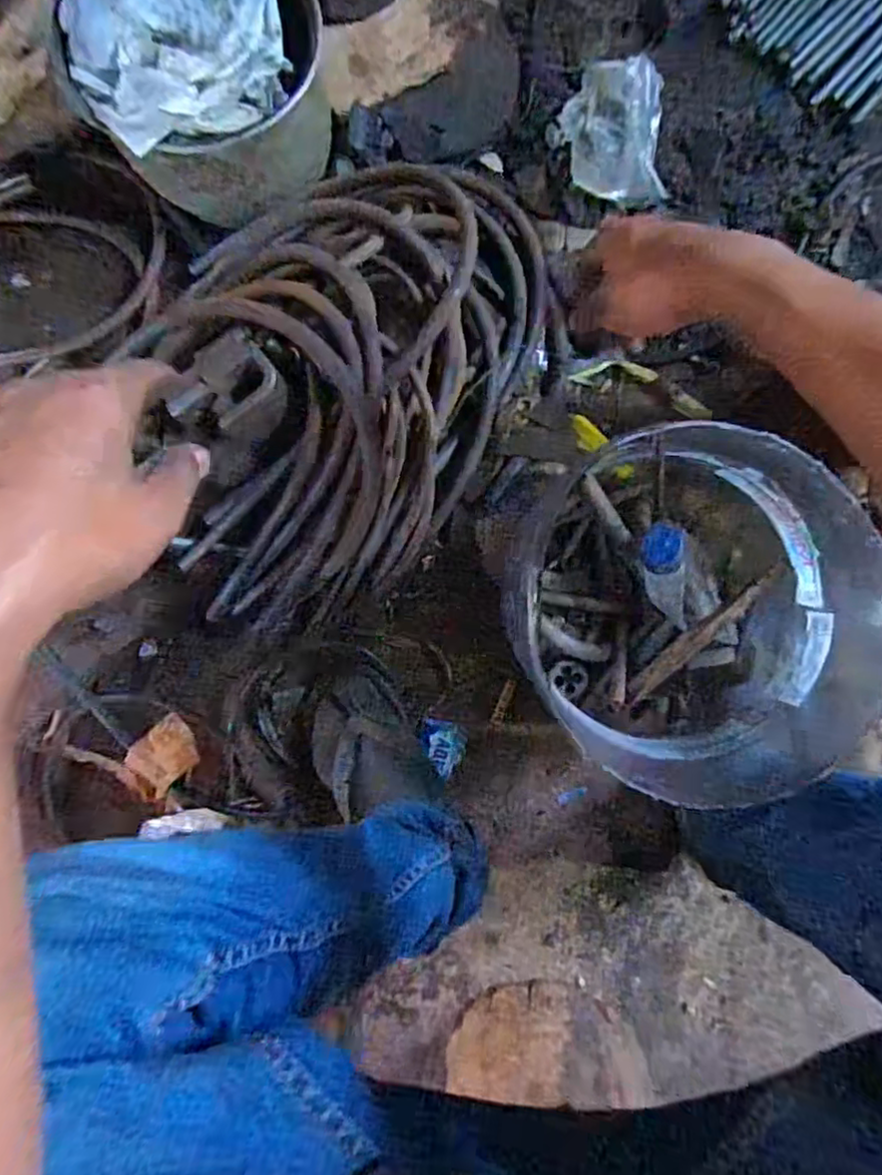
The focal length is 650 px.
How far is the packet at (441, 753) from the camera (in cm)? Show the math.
Opposite edges: (444, 720), (444, 781)
Physical size ≈ 6.3 cm
Apparent size = 781 - 720 = 61 px
Distance from the camera = focal length × physical size / apparent size = 650 × 6.3 / 61 = 67.1 cm
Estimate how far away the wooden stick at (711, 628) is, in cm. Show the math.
Opposite edges: (626, 699), (779, 569)
Physical size ≈ 16.7 cm
Apparent size = √((779 - 626)² + (699 - 569)²) = 201 px
Distance from the camera = focal length × physical size / apparent size = 650 × 16.7 / 201 = 54.0 cm
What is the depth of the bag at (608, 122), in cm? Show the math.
Opposite edges: (630, 55), (630, 208)
Physical size ≈ 16.2 cm
Apparent size = 208 - 55 = 153 px
Distance from the camera = focal length × physical size / apparent size = 650 × 16.2 / 153 = 68.8 cm
